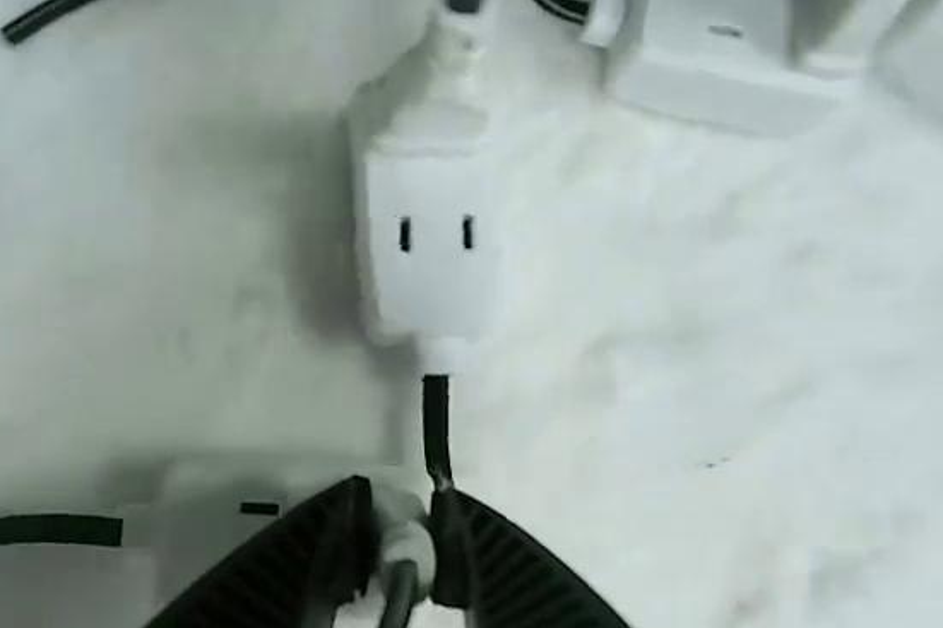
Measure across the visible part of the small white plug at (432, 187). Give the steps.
Physical size ≈ 2.7 cm
Edges: (355, 191), (490, 184)
Apparent size = √((490 - 355)² + (191 - 184)²) = 135 px
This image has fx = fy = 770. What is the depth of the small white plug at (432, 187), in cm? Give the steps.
Depth = focal length × physical size / apparent size = 770 × 2.7 / 135 = 15.4 cm
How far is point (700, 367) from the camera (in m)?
0.17
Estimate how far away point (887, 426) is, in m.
0.17
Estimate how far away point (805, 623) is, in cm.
16.4
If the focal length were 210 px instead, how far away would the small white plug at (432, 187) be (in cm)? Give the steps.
Depth = focal length × physical size / apparent size = 210 × 2.7 / 135 = 4.2 cm
